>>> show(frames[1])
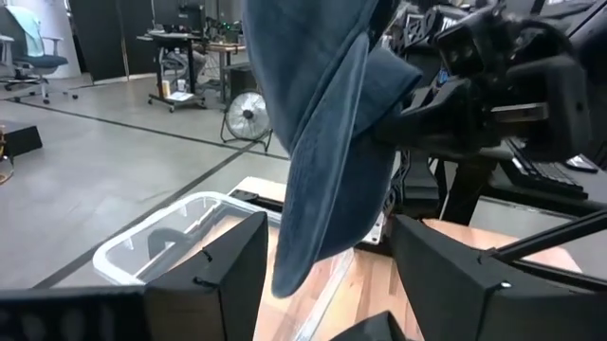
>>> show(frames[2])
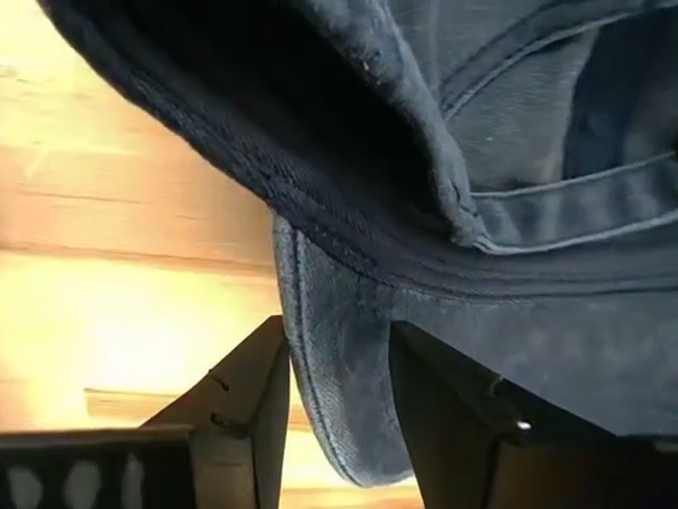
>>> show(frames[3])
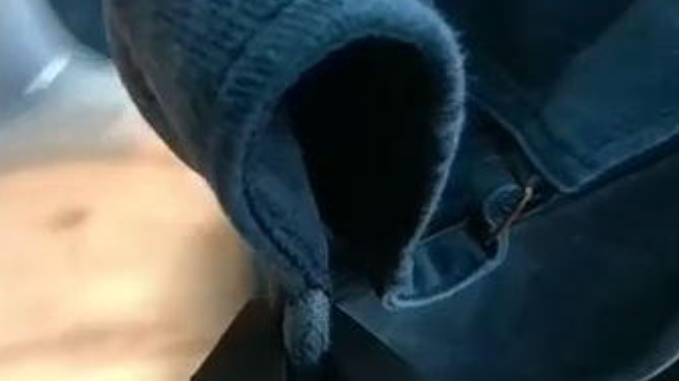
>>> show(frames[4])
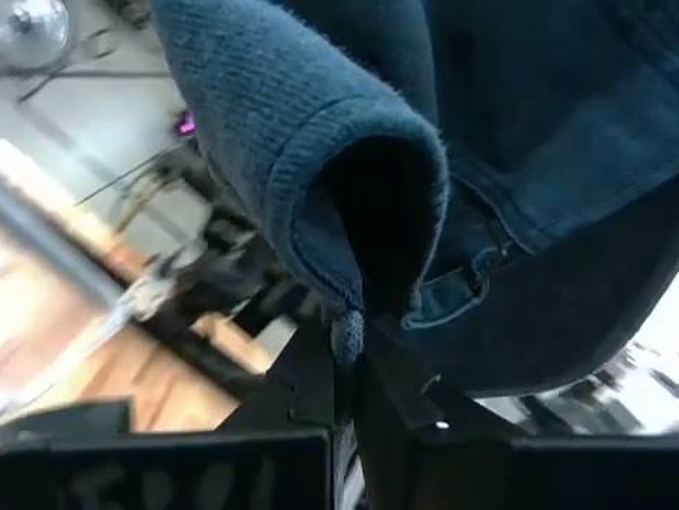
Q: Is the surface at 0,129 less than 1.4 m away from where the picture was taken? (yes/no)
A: No.
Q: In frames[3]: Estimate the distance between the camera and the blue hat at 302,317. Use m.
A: 0.09 m.
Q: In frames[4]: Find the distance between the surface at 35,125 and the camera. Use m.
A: 2.47 m.
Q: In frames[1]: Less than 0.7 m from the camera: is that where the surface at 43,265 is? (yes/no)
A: No.
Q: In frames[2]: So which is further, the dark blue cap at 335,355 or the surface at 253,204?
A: The surface at 253,204.
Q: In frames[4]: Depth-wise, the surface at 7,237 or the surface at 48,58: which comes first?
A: The surface at 7,237.
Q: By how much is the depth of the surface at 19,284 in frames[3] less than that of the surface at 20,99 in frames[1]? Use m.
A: 3.61 m.
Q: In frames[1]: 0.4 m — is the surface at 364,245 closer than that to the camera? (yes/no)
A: No.
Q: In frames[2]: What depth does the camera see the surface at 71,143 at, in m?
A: 0.12 m.
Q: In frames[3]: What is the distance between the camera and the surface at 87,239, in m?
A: 0.36 m.
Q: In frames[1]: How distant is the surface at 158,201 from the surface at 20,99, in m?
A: 3.33 m.
